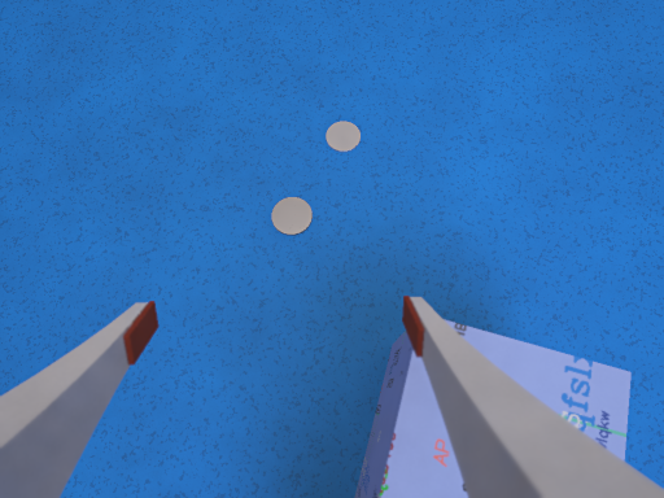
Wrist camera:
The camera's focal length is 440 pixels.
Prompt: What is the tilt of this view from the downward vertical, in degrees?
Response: 19 deg

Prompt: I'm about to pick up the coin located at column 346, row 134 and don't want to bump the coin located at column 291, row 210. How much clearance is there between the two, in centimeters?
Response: 4.0cm

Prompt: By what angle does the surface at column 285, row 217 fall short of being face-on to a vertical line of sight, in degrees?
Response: 0 deg

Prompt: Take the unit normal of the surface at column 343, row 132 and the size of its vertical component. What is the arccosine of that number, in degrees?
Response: 0 deg

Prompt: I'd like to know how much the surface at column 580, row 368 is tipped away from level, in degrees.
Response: 0 deg

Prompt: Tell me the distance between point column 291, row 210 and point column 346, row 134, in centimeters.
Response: 6.4cm

